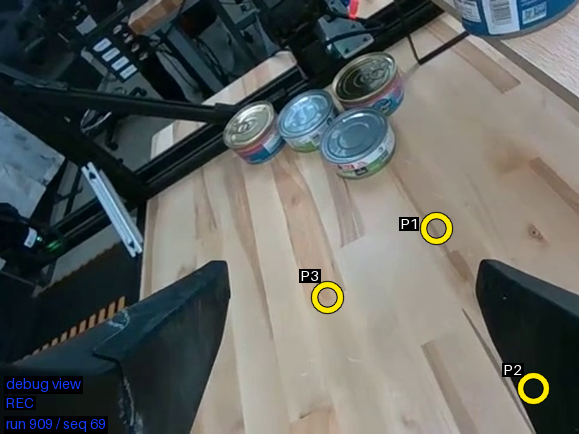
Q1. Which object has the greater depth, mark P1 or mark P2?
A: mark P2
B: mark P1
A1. B

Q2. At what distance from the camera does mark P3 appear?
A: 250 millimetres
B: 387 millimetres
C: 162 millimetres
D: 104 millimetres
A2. B

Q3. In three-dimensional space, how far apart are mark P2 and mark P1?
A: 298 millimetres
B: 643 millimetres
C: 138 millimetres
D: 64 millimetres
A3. A

